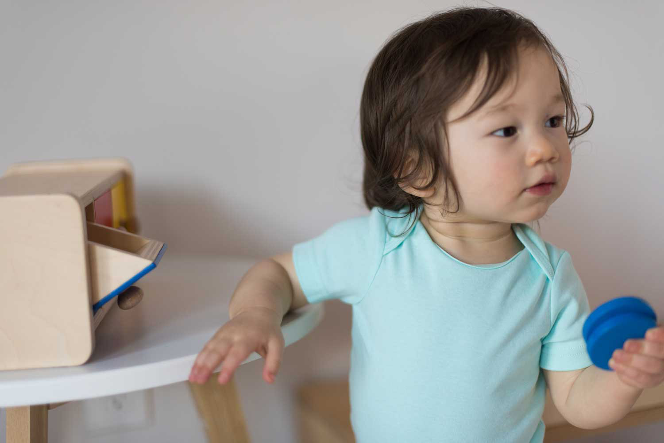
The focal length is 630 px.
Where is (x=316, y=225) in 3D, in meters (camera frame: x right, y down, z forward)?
(-0.03, 0.01, 1.04)

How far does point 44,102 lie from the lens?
87cm

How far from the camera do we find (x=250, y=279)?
2.31ft

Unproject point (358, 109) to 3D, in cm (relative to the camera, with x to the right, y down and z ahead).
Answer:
(4, -18, 100)

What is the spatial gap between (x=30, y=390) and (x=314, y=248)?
334 mm

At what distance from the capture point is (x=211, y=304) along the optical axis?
75 cm

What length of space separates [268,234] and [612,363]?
1.91ft

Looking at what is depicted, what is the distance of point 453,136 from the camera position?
0.62m

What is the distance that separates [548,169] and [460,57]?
0.45ft

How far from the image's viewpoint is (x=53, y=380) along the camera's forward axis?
0.53 metres

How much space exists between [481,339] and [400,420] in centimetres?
12

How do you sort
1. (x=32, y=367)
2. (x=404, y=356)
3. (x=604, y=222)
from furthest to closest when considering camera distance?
(x=604, y=222)
(x=404, y=356)
(x=32, y=367)

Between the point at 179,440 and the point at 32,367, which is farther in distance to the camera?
the point at 179,440

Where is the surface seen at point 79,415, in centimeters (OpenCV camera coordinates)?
(-39, 30, 98)

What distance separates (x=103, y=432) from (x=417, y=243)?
0.63 m

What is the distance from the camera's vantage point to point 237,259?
0.97 metres

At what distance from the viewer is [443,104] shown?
2.02 ft

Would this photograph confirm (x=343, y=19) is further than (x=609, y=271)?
No

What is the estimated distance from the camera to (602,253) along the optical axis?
117 centimetres

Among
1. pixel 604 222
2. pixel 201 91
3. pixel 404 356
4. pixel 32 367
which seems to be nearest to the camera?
pixel 32 367

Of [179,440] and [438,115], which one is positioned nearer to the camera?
[438,115]

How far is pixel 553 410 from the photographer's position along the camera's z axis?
101cm

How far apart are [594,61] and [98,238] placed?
2.85 feet
